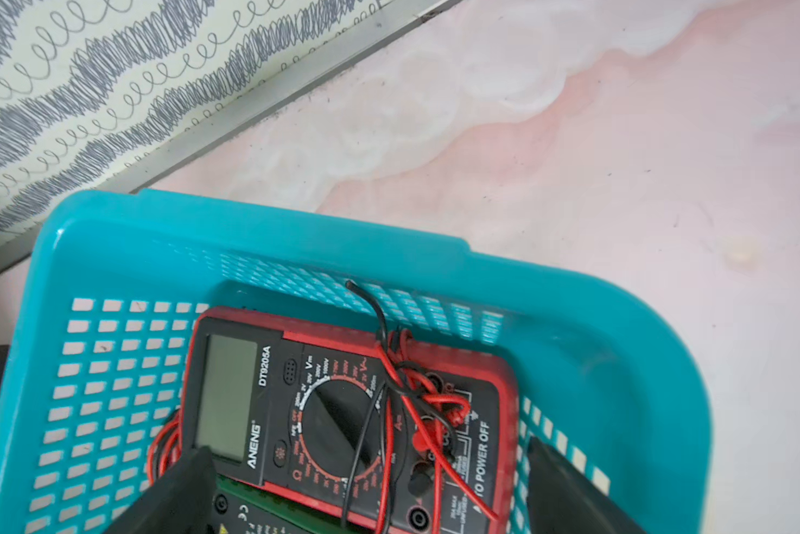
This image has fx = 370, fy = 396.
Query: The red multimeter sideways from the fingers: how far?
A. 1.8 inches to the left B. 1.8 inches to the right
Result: A. 1.8 inches to the left
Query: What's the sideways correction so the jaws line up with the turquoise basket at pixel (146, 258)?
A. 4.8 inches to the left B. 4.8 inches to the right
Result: A. 4.8 inches to the left
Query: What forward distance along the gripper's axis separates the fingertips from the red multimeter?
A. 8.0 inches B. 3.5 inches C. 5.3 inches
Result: B. 3.5 inches
